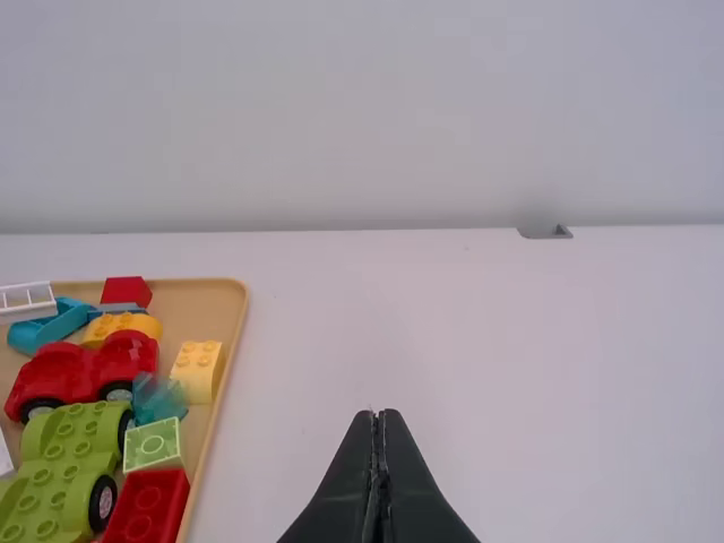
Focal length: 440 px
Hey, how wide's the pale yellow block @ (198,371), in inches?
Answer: 1.4 inches
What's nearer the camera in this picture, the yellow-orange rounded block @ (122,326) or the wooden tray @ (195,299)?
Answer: The yellow-orange rounded block
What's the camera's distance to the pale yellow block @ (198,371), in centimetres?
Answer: 33.0 centimetres
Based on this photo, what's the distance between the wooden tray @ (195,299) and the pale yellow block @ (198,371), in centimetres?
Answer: 12.5 centimetres
